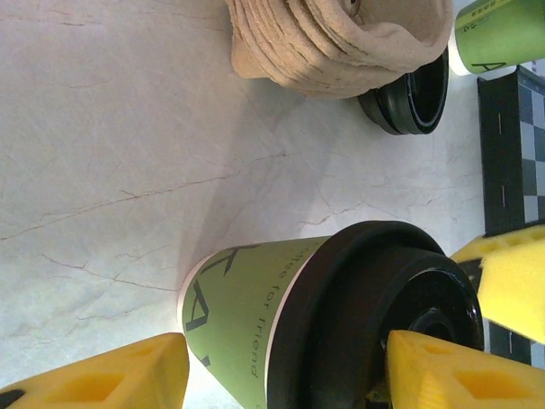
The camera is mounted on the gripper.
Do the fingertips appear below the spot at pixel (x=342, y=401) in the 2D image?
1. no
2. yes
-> 1. no
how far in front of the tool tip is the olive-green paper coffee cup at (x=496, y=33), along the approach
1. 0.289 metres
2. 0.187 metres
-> 1. 0.289 metres
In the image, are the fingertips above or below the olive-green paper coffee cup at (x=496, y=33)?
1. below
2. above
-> 1. below
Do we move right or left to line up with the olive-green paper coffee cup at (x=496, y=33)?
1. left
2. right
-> 2. right
